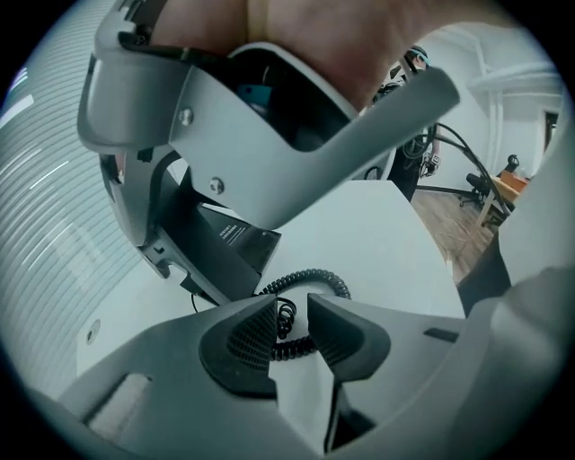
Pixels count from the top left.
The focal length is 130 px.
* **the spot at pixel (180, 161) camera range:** 33.2 centimetres
